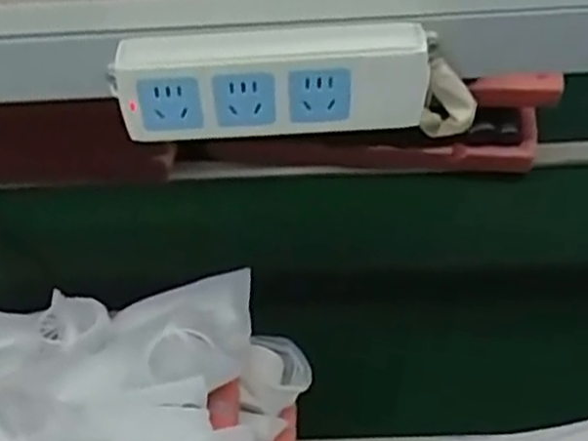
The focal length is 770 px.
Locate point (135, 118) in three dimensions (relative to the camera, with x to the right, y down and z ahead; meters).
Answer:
(-0.091, -0.057, 0.443)

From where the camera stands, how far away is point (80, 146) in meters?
0.967

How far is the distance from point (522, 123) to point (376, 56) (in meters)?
0.642

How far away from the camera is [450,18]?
0.447 metres

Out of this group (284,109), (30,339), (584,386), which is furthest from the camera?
(584,386)

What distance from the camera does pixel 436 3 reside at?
17.34 inches

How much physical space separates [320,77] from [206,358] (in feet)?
0.712

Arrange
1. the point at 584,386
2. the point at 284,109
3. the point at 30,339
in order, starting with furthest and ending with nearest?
the point at 584,386 → the point at 30,339 → the point at 284,109

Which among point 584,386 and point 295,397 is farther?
point 584,386

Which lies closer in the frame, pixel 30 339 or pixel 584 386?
pixel 30 339

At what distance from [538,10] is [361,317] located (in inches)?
17.57

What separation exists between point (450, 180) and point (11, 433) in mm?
703

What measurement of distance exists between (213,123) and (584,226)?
791 millimetres

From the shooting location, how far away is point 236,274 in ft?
2.034

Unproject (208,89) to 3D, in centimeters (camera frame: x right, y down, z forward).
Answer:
(-4.7, -7.1, 43.0)

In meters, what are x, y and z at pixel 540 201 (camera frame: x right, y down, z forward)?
(0.328, -0.023, 1.051)

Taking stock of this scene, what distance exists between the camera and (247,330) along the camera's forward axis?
0.598 m

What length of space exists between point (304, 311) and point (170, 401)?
12.52 inches

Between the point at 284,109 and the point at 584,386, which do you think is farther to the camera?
the point at 584,386

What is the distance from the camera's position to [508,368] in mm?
831

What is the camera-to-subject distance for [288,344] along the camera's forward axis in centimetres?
65.8

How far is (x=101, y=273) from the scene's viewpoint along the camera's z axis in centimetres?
87.4

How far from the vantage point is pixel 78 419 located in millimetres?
501
